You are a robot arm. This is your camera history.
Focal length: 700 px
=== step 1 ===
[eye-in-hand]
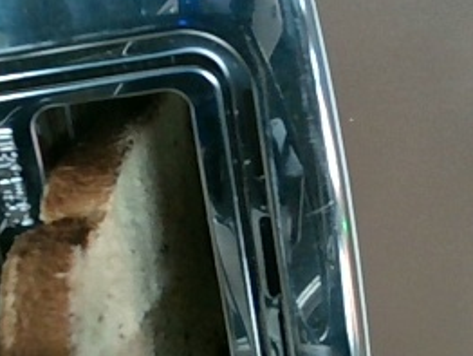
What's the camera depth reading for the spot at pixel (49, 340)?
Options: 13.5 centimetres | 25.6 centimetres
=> 13.5 centimetres
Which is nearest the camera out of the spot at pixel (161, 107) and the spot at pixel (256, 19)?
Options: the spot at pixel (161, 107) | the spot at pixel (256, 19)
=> the spot at pixel (256, 19)
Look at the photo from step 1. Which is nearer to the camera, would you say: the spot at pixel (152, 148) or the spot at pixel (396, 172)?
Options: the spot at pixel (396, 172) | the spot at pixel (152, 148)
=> the spot at pixel (152, 148)
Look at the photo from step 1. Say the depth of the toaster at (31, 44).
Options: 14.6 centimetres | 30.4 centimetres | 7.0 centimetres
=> 14.6 centimetres
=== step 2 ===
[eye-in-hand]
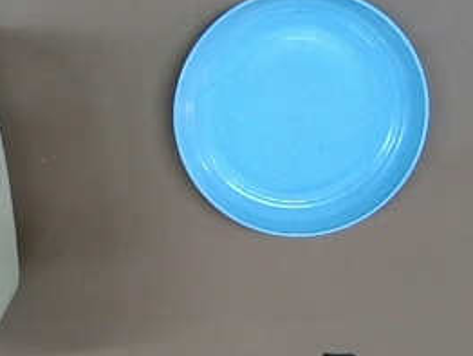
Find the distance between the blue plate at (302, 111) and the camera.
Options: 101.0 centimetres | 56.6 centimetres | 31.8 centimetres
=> 56.6 centimetres
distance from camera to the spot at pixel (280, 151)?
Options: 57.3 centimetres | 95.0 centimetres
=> 57.3 centimetres
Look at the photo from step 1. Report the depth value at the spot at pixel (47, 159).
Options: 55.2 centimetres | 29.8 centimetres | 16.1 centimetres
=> 16.1 centimetres
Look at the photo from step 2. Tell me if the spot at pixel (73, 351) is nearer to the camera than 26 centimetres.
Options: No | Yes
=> No
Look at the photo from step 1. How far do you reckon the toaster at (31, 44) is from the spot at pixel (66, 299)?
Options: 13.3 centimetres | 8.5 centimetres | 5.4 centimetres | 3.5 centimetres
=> 5.4 centimetres
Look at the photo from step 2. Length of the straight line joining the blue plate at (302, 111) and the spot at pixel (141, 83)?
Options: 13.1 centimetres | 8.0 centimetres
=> 13.1 centimetres
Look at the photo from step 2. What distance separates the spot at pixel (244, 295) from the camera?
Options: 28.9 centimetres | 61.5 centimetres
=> 61.5 centimetres
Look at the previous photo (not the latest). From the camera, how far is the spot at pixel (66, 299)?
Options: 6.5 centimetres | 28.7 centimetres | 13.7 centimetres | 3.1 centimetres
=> 13.7 centimetres
